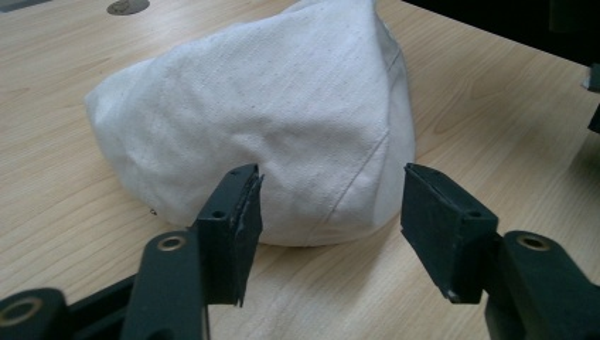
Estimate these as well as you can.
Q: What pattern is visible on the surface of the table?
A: The table surface displays a light wood grain pattern.
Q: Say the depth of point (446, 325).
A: Roughly 14.4 cm
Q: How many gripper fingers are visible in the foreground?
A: Two gripper fingers.
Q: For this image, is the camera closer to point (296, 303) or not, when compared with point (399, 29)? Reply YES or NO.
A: YES
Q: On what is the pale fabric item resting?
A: The pale fabric item is resting on a wooden surface.
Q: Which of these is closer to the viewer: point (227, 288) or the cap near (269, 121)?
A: Point (227, 288)
